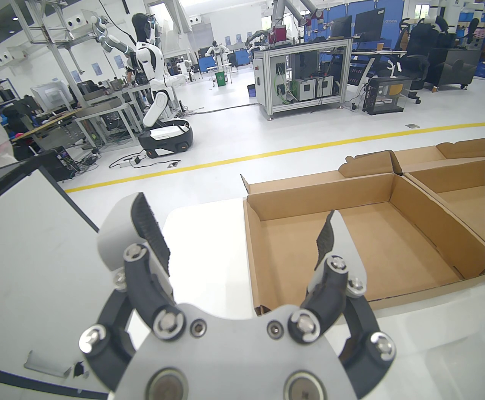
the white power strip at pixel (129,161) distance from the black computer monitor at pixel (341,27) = 376.9cm
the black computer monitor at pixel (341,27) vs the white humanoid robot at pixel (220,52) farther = the white humanoid robot
